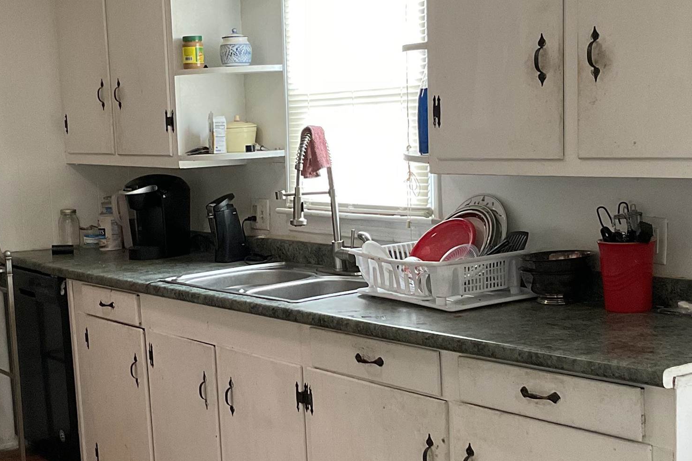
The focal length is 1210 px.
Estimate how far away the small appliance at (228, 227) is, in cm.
460.2
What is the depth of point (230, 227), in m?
4.55
